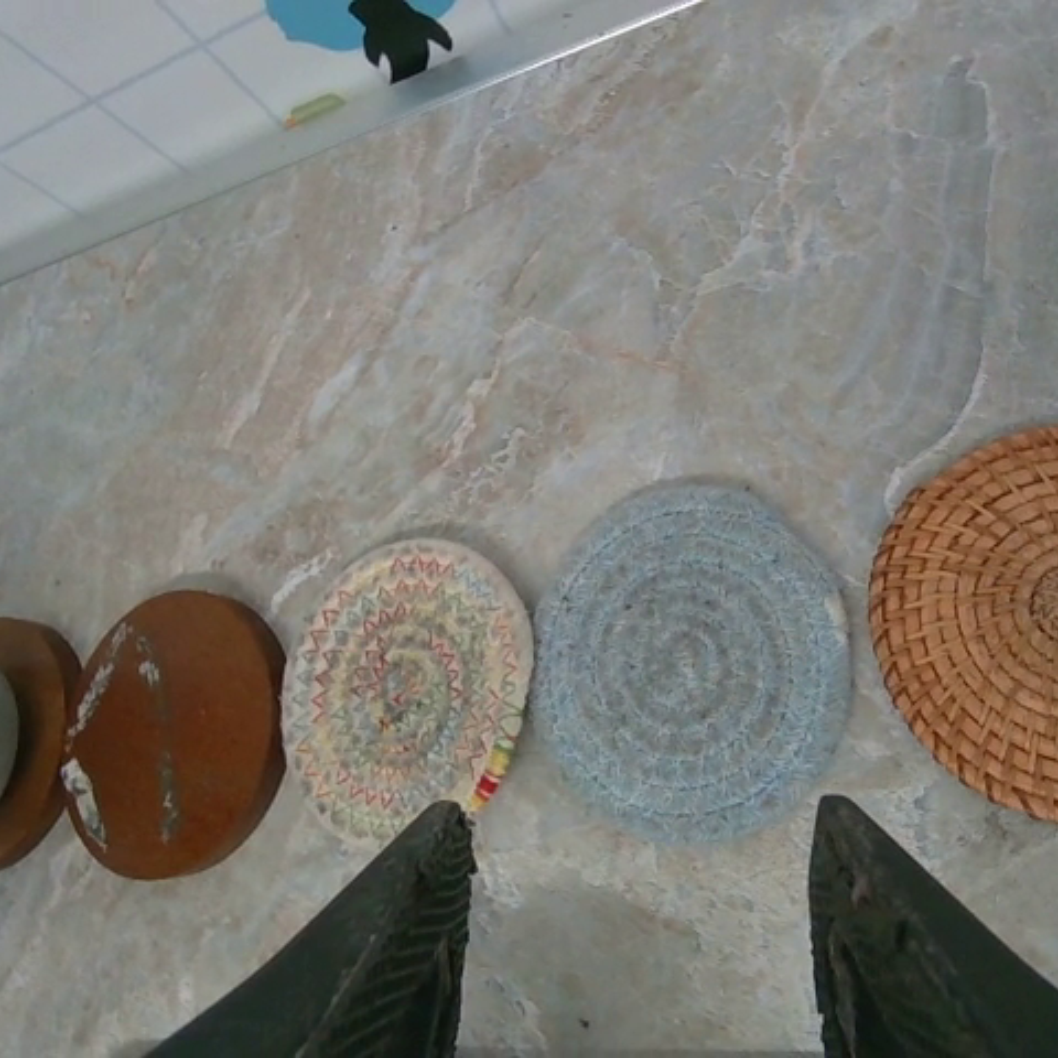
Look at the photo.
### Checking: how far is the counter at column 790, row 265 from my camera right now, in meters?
0.29 m.

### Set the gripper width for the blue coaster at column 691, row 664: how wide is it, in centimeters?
10 cm.

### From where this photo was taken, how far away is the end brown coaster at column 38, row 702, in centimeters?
36 cm.

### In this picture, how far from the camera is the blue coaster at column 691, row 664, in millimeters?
262 mm.

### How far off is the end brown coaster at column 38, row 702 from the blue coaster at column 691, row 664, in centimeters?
28 cm.

